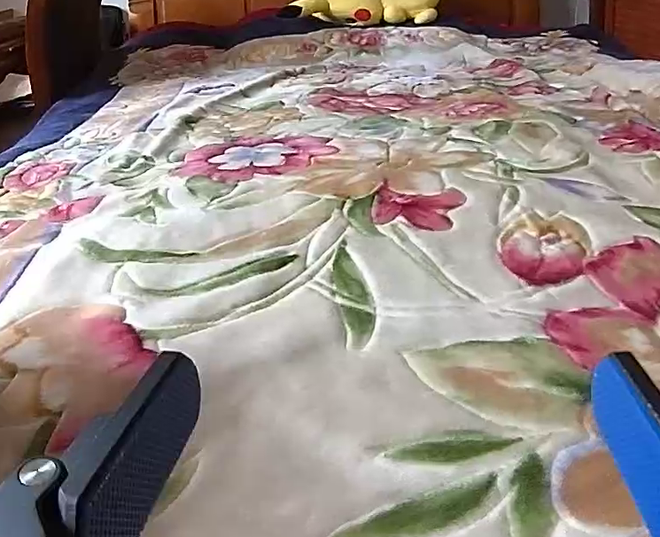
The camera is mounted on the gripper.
Could you figure out which of the surface at (533,141) and the surface at (112,199) is farther away? Answer: surface at (533,141)
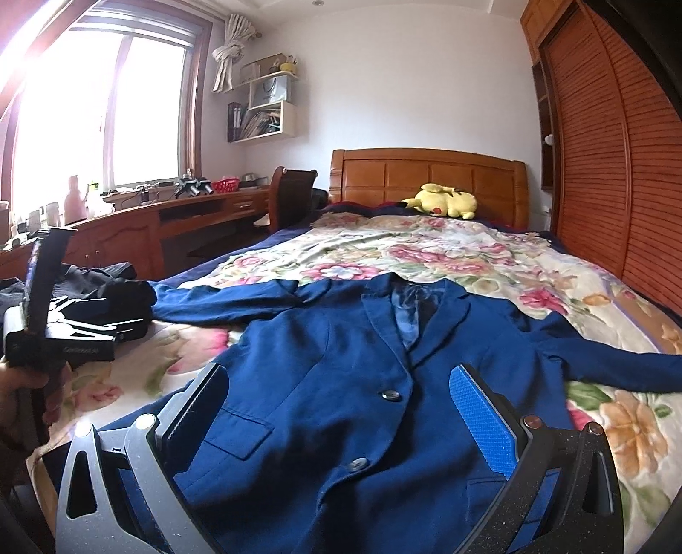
Could you figure out which of the surface at (474,295) and the surface at (315,436) is farther away? Answer: surface at (474,295)
